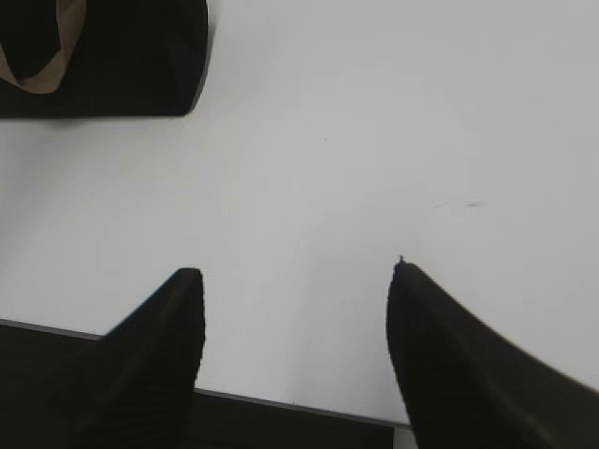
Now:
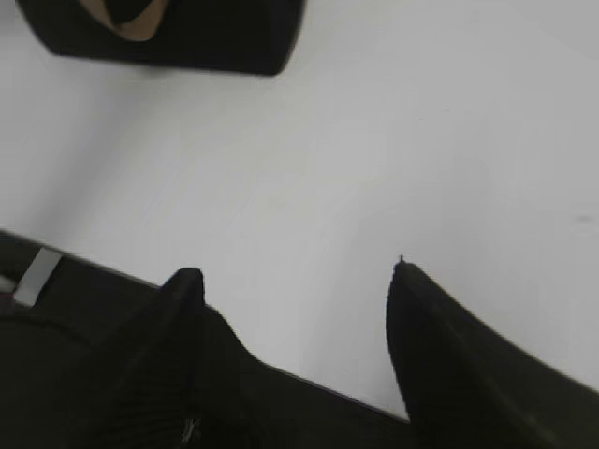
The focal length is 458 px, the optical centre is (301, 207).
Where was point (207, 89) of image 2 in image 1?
[119, 135]
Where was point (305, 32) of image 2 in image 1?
[211, 74]
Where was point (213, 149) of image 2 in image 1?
[130, 190]
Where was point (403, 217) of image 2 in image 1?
[322, 228]
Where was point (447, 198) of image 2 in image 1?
[359, 206]
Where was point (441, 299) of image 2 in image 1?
on the gripper
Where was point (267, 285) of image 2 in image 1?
hidden
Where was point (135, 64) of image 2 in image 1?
[42, 119]
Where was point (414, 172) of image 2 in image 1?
[326, 186]
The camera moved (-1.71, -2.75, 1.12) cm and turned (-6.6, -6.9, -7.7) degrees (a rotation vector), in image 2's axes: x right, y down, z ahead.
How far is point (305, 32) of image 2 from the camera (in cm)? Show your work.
Match in image 1: (211, 74)
Lens distortion: small
Corrected for the turn = (211, 74) rotated by (6.6, 6.9, 7.7) degrees = (287, 9)
Shift in y = 9 - 32 = -23 px
Pixels from centre = 9 - 207 = -198 px
Depth = (focal length * move down - pixels from centre * move ahead) / shift = (458 * (-2.75) - (-198) * 1.12) / (-23) = (-1259.5 - (-221.76)) / (-23) = -1037.74 / (-23) = 45.1 cm
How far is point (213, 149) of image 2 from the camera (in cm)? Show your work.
Match in image 1: (130, 190)
Lens distortion: small
Corrected for the turn = (130, 190) rotated by (6.6, 6.9, 7.7) degrees = (196, 120)
Shift in y = 120 - 149 = -29 px
Pixels from centre = 120 - 207 = -87 px
Depth = (focal length * move down - pixels from centre * move ahead) / shift = (458 * (-2.75) - (-87) * 1.12) / (-29) = (-1259.5 - (-97.44)) / (-29) = -1162.06 / (-29) = 40.1 cm
